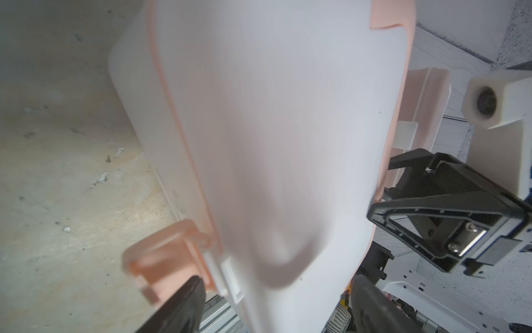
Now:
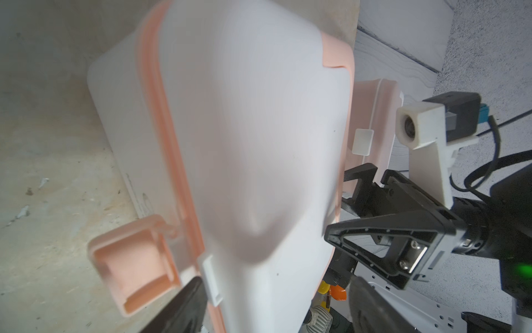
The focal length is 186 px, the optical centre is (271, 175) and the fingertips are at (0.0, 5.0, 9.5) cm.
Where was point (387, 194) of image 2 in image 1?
[437, 180]
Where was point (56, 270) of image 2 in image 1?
[123, 233]
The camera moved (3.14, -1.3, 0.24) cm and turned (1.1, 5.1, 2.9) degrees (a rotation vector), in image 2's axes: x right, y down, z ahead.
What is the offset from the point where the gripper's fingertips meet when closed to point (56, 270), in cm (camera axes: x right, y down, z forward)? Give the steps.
Match in image 1: (123, 233)
Lens distortion: small
With the camera's turn undone = (123, 233) rotated by (-1.1, -5.1, -2.9) degrees = (96, 250)
Parallax in x = 96 − 56 = 40 px
Pixels from centre = 96 − 271 = -175 px
Depth = (focal length × move right − pixels from centre × move ahead) ÷ parallax = (186 × 3.14 − (-175) × 0.24) ÷ 40 = (584.04 − (-42)) ÷ 40 = 626.04 ÷ 40 = 15.7 cm
Right of the camera ≈ -18.4 cm
Down from the camera ≈ 7.5 cm
From the fingertips = (right, down, depth) − fingertips = (-18.4, 7.5, 15.7) − (0.0, 5.0, 9.5) = (-18.4, 2.5, 6.2) cm
Would closing now pinch that exact spot? no
